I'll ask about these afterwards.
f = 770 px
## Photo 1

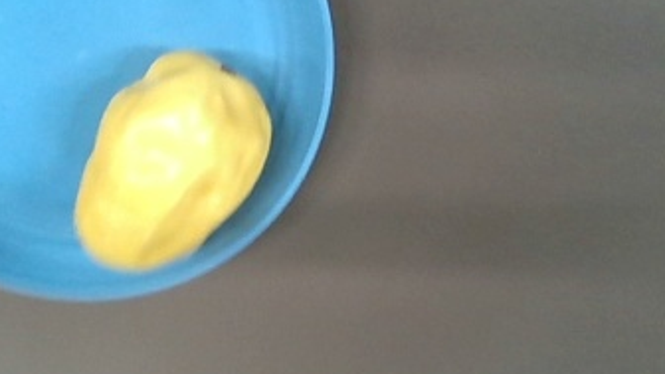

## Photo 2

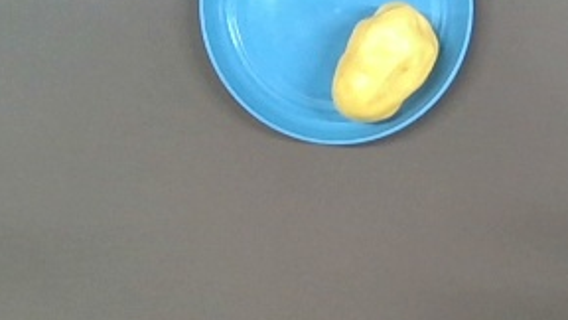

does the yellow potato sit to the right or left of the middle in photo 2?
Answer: right
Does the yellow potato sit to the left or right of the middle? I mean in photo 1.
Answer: left
